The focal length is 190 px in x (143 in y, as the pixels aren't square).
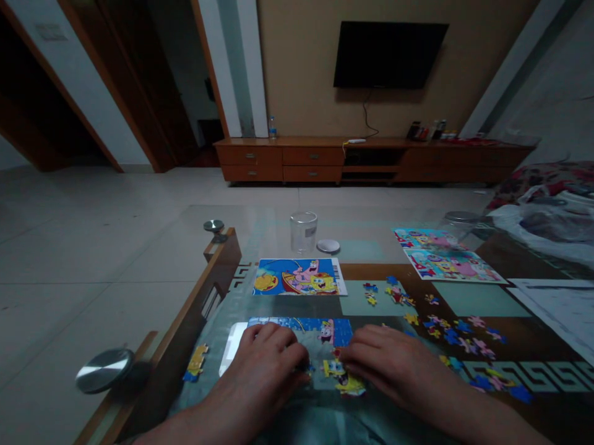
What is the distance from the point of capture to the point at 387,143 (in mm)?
1568

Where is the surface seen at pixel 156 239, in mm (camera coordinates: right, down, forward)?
(-795, 128, 1104)

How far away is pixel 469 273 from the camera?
378 millimetres

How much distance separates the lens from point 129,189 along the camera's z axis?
5.491ft

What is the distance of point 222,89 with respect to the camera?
55.25 inches

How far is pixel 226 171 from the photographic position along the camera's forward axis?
154.8 centimetres

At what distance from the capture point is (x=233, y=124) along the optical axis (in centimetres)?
158.7

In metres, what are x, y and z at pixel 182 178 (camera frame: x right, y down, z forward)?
(-1.130, -0.575, 1.911)

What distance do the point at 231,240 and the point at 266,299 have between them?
27.0 centimetres

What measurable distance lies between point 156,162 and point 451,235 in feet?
7.99

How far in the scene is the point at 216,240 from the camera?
1.911 feet

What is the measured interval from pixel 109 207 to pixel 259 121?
4.673ft

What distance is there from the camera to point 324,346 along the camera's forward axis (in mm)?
266

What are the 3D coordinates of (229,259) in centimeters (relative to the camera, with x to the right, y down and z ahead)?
(-19.5, 14.2, 56.7)

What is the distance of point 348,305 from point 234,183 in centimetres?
162.5

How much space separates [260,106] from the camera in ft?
4.92

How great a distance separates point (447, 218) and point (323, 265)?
0.896ft

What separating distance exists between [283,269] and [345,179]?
1401 millimetres
